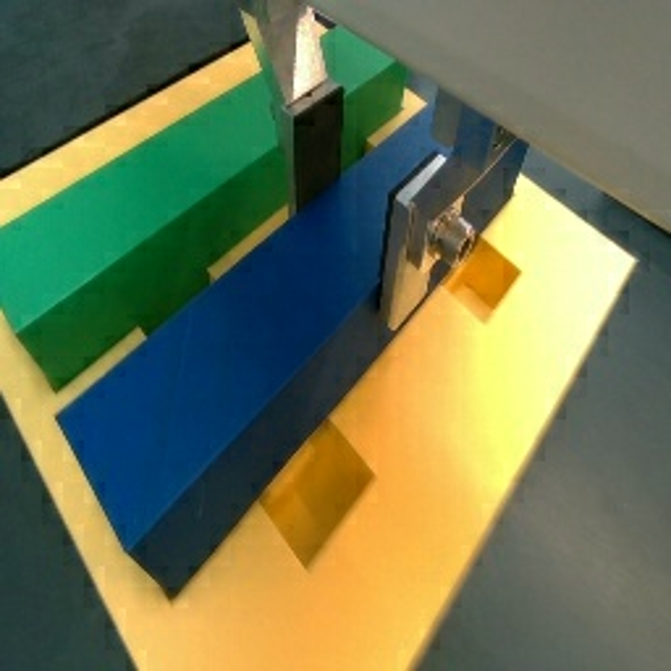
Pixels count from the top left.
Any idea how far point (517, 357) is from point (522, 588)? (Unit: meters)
Approx. 0.079m
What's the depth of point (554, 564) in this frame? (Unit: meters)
Approx. 0.184m
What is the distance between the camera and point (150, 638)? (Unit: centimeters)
Approx. 11.5cm
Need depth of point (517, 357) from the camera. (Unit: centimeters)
Approx. 16.4cm
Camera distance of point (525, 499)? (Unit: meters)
Approx. 0.196m
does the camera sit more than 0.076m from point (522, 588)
Yes
